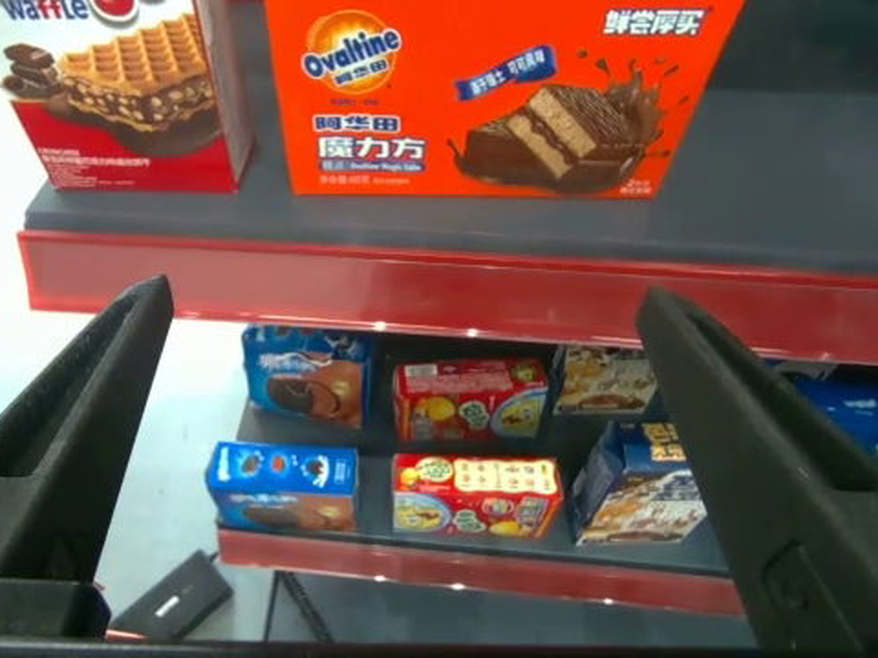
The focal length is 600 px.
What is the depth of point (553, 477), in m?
0.482
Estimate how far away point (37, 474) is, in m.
0.080
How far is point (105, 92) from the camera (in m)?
0.225
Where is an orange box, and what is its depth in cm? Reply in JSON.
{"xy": [503, 92], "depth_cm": 22.3}
